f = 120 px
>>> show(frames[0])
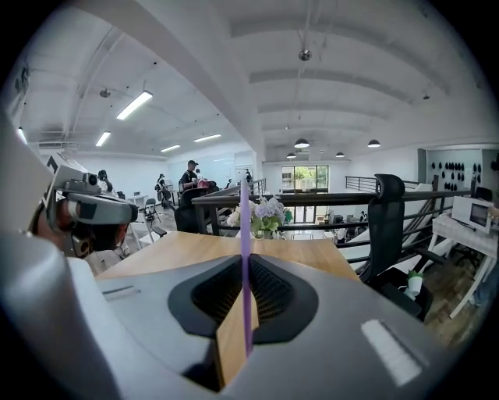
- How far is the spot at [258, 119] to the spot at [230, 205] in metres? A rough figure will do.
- 4.8 meters
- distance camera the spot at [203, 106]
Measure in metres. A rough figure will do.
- 3.3 meters
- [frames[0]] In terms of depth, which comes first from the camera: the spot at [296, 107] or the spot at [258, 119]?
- The spot at [296, 107]
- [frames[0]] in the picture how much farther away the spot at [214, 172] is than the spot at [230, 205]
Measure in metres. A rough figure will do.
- 4.9 meters
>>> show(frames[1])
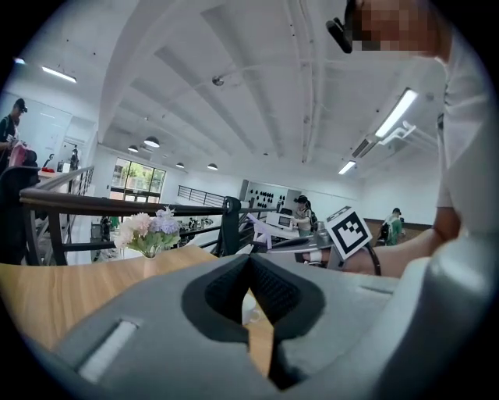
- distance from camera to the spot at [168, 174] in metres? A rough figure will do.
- 6.9 meters
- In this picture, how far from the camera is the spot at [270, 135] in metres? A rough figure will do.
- 4.0 meters
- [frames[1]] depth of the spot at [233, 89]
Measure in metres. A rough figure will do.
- 2.4 meters
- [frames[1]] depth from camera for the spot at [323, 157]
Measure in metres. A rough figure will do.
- 4.4 meters
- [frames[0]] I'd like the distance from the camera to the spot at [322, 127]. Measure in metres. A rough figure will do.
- 4.6 meters
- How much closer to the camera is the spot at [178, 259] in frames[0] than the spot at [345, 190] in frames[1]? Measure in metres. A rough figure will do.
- 4.0 meters
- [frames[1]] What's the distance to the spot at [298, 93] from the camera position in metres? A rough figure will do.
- 2.0 meters
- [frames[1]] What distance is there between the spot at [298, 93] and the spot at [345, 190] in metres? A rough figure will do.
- 4.7 meters
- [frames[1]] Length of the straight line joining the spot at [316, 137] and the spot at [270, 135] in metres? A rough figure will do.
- 1.6 meters
